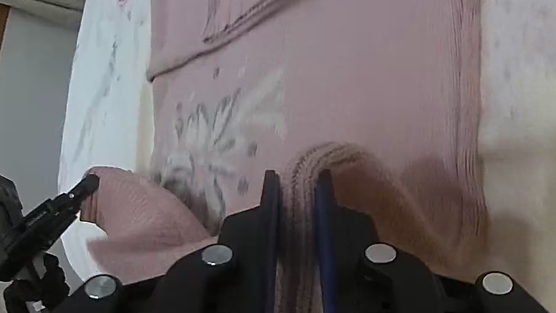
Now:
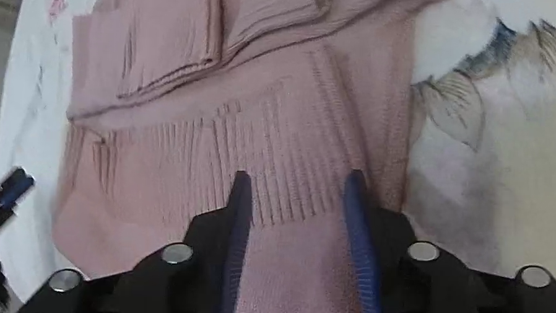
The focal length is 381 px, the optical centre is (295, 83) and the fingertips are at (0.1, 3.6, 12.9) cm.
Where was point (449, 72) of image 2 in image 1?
out of view
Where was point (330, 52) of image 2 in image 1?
out of view
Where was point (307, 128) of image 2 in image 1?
[392, 11]
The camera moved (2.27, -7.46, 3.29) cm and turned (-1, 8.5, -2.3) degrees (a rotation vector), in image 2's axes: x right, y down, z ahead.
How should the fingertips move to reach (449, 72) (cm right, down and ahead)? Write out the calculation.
Same point in image 1: out of view, so can't triangulate
Estimated depth: about 15.7 cm
Right of the camera: about 6.7 cm
Down from the camera: about -0.5 cm
Offset = (right, down, depth) - fingertips = (6.7, -0.5, 15.7) - (0.1, 3.6, 12.9) = (6.6, -4.1, 2.8) cm
Is that point where the fingertips would close? no
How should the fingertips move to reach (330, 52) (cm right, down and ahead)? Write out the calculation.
Same point in image 1: out of view, so can't triangulate
Estimated depth: about 20.4 cm
Right of the camera = (x - centre x) * depth / focal length = (330 - 295) * 20.4 / 381 = 1.9 cm
Down from the camera = (y - centre y) * depth / focal length = (52 - 83) * 20.4 / 381 = -1.7 cm
Offset = (right, down, depth) - fingertips = (1.9, -1.7, 20.4) - (0.1, 3.6, 12.9) = (1.8, -5.3, 7.5) cm
Is that point where the fingertips would close? no
